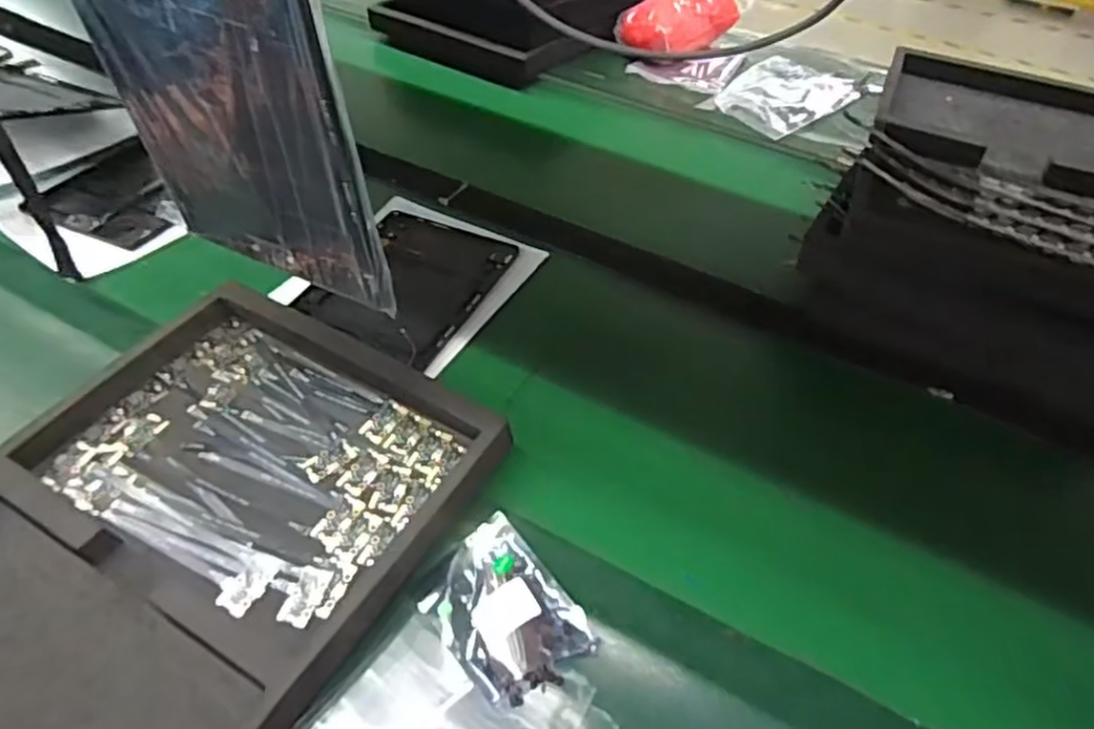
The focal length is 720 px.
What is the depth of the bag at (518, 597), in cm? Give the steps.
Edges: (454, 553), (562, 684)
Real span ≈ 11.3 cm
Span in pixels = √((562 − 454)² + (684 − 553)²) = 170 px
Depth = focal length × real span ÷ span in pixels = 720 × 11.3 ÷ 170 = 47.9 cm
